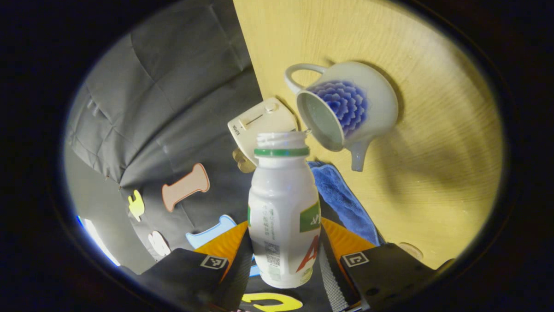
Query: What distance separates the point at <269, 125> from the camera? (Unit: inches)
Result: Looks like 13.2 inches.
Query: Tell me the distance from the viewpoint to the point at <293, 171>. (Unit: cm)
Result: Maybe 9.0 centimetres.
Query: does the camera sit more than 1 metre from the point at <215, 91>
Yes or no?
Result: No
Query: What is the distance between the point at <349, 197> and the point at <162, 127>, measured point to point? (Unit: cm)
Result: Close to 87.8 centimetres.
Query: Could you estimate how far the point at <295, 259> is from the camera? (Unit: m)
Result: Around 0.085 metres.
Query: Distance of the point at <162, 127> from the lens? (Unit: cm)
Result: That's 59.2 centimetres.
